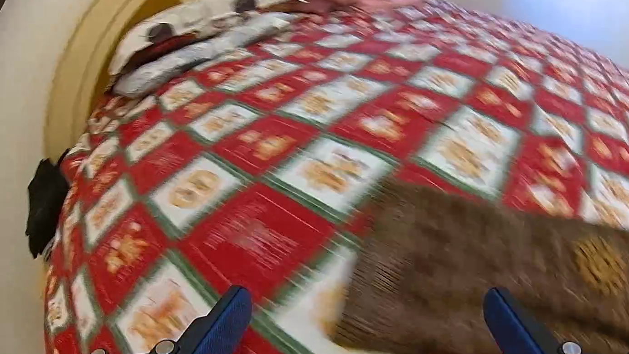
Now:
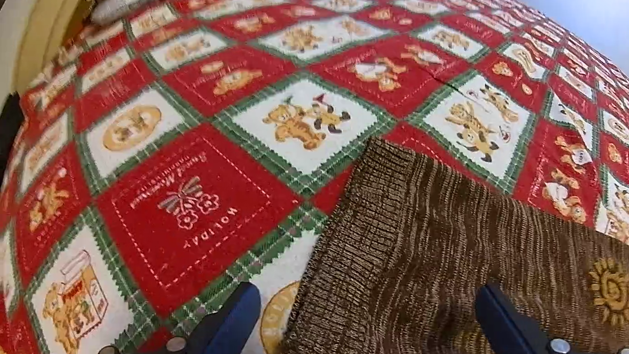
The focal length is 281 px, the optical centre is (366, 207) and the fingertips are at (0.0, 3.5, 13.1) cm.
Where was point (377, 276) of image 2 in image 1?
[397, 273]
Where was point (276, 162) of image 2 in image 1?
[316, 204]
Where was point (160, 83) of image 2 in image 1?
[209, 152]
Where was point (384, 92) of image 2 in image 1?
[389, 140]
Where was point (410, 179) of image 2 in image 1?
[414, 205]
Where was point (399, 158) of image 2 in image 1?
[405, 192]
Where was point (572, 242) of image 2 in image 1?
[557, 233]
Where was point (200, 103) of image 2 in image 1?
[248, 167]
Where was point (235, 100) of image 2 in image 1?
[276, 162]
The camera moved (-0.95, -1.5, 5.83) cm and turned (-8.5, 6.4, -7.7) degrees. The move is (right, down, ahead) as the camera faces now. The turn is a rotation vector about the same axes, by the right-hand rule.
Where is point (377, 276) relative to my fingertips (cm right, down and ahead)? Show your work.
Same point in image 1: (397, 273)
Lens distortion: small
Corrected for the turn = (397, 273) rotated by (8.5, -6.4, 7.7) degrees = (359, 231)
Parallax in y = 231 − 276 = -45 px
Pixels from centre = 231 − 207 = 24 px
Depth = (focal length × move down − pixels from centre × move ahead) ÷ parallax = (281 × (-1.5) − 24 × 5.83) ÷ (-45) = (-421.5 − 139.92) ÷ (-45) = -561.42 ÷ (-45) = 12.5 cm
Right of the camera = (x − centre x) × depth ÷ focal length = (377 − 366) × 12.5 ÷ 281 = 0.5 cm
Down from the camera = (y − centre y) × depth ÷ focal length = (276 − 207) × 12.5 ÷ 281 = 3.1 cm
Offset = (right, down, depth) − fingertips = (0.5, 3.1, 12.5) − (0.0, 3.5, 13.1) = (0.5, -0.4, -0.6) cm
Would closing now pinch that exact spot? yes
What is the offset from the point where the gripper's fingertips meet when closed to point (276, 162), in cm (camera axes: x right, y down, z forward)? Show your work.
Same point in image 1: (316, 204)
Lens distortion: too large to triangulate
Depth by eye ≈ 15.3 cm
Right of the camera ≈ -5.1 cm
Down from the camera ≈ -2.6 cm
Offset = (right, down, depth) − fingertips = (-5.1, -2.6, 15.3) − (0.0, 3.5, 13.1) = (-5.1, -6.1, 2.2) cm
Would closing now pinch that exact spot? no
